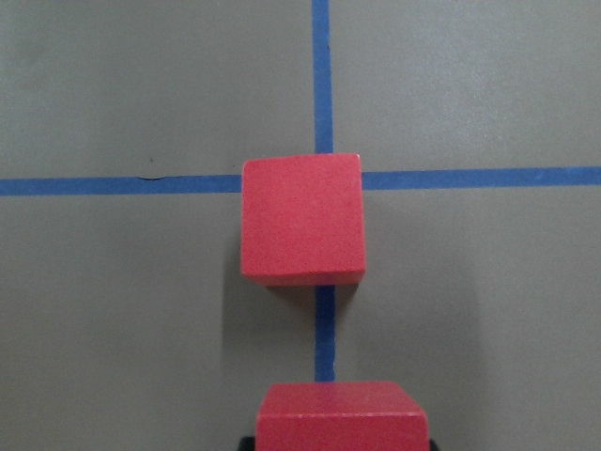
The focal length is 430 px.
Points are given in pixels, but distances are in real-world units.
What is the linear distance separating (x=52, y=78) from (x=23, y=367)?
16.7 cm

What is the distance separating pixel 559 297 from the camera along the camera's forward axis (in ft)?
0.681

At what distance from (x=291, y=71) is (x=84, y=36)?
5.22 inches

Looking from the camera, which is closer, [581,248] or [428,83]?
[581,248]

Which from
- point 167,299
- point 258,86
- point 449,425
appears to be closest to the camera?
point 449,425

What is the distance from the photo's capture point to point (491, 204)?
0.220 m

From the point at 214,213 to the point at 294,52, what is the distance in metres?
0.104

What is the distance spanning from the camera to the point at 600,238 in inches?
8.33

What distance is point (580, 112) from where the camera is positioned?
227 millimetres

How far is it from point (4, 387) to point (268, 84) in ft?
0.698

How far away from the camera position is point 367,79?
24.2 centimetres

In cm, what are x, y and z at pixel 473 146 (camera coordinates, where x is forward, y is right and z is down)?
(22.8, 9.1, -4.1)

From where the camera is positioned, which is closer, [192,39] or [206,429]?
[206,429]

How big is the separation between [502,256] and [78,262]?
220 millimetres

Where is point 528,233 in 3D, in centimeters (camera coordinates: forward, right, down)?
(21.5, 11.3, 0.5)

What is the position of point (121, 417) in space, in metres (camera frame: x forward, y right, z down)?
(0.212, -0.088, 0.095)

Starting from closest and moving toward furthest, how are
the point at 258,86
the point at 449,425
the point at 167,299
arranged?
1. the point at 449,425
2. the point at 167,299
3. the point at 258,86

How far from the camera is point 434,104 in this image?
0.770ft

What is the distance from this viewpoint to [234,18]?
25.9 centimetres

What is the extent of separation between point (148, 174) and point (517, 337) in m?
0.207

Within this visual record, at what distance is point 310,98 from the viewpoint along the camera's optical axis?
0.242 metres

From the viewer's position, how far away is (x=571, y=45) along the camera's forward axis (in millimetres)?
236

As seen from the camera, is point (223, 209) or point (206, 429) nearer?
point (206, 429)
